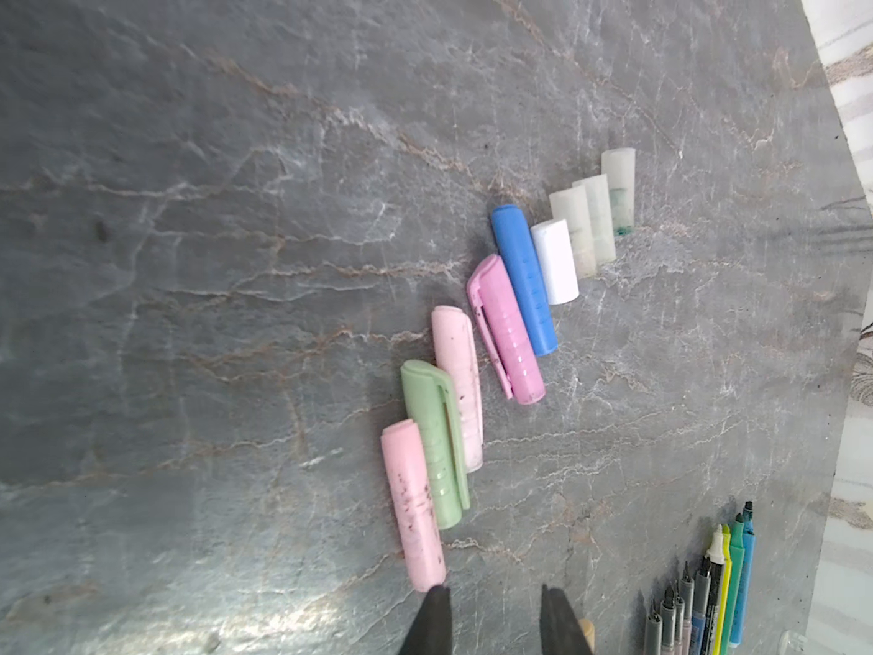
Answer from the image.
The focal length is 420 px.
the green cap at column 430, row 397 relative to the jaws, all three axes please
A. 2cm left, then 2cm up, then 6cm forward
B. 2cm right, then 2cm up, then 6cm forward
A
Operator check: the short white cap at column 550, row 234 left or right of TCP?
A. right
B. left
A
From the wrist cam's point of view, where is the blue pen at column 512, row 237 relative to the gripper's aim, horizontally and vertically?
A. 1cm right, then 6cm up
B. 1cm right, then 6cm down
A
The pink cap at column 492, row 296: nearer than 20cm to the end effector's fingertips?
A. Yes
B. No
A
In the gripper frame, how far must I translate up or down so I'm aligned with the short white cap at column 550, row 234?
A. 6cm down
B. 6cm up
B
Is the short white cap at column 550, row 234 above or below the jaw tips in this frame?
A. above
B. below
A
